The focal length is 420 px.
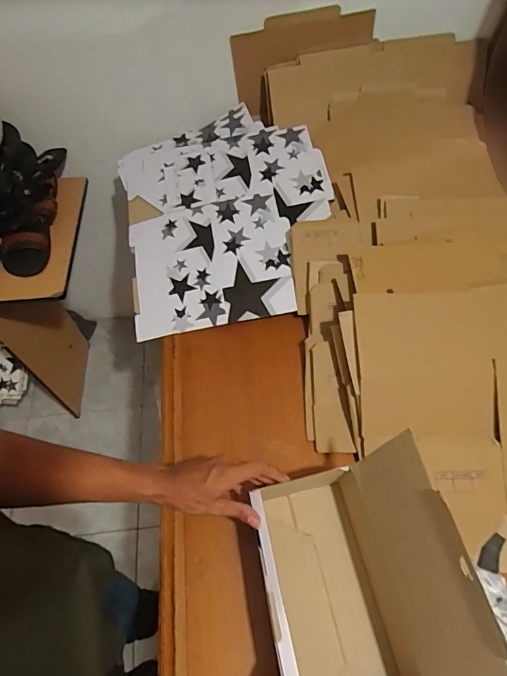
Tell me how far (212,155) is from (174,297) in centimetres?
37.0

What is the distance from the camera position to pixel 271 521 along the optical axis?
664 millimetres

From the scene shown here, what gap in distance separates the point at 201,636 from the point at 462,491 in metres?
0.43

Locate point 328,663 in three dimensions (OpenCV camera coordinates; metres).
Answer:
(0.098, 0.426, 0.585)

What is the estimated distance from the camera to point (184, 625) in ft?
2.00

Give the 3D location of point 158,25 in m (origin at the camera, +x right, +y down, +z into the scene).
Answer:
(-0.215, -0.712, 0.926)

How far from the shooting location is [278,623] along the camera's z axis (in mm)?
509

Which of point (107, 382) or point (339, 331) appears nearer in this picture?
point (339, 331)

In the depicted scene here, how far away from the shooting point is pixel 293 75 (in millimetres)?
962

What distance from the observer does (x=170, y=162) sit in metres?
0.97

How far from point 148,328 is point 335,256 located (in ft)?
1.32

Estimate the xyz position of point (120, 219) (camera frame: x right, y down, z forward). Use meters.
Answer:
(-0.421, -0.375, 1.314)

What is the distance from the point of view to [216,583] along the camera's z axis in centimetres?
63.7

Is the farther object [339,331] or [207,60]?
[207,60]

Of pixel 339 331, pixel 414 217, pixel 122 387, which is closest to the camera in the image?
pixel 339 331

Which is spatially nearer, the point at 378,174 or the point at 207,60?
the point at 378,174

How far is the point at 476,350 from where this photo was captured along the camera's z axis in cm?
69.5

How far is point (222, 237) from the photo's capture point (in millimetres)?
891

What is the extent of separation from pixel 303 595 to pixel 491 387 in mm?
427

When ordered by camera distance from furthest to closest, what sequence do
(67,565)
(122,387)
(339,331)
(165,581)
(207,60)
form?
(122,387) → (207,60) → (339,331) → (165,581) → (67,565)

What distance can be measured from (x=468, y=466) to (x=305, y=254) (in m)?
0.46

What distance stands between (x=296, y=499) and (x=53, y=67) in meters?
1.15

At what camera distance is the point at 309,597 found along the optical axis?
24.69 inches
